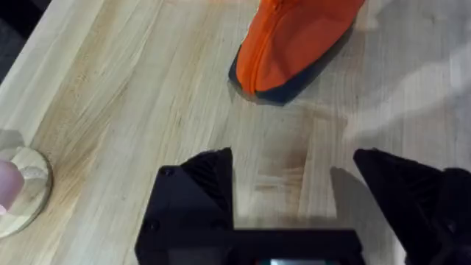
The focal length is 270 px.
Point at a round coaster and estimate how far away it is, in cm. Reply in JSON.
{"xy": [30, 162], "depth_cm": 30.2}
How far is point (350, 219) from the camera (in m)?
0.253
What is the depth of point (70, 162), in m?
0.307
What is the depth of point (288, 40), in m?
0.248
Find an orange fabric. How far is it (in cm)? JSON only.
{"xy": [298, 26], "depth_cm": 24.7}
